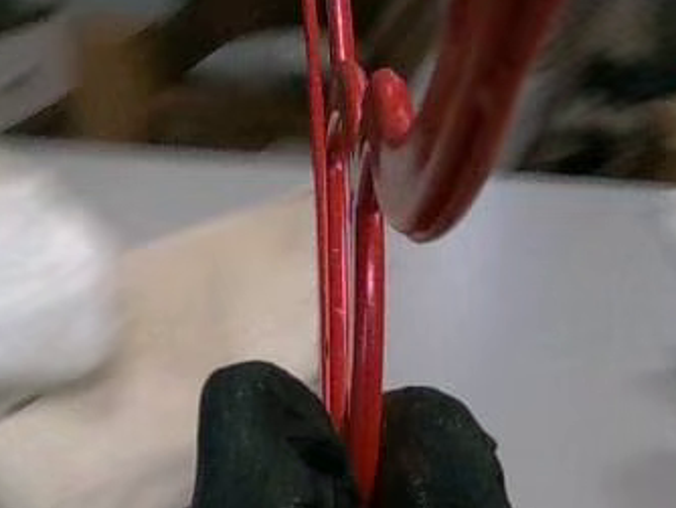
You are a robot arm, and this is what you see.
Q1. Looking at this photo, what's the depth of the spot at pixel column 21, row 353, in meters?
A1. It's about 0.305 m away.

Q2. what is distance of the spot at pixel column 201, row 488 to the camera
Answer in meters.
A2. Maybe 0.070 m.

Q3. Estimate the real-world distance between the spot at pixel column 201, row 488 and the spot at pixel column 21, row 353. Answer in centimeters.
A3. It's about 26.0 cm.

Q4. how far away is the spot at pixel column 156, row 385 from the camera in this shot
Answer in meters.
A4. The spot at pixel column 156, row 385 sits about 0.328 m away.

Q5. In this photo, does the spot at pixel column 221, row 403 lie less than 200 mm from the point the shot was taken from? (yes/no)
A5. yes

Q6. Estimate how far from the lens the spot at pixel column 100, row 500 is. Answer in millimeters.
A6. Looks like 263 mm.

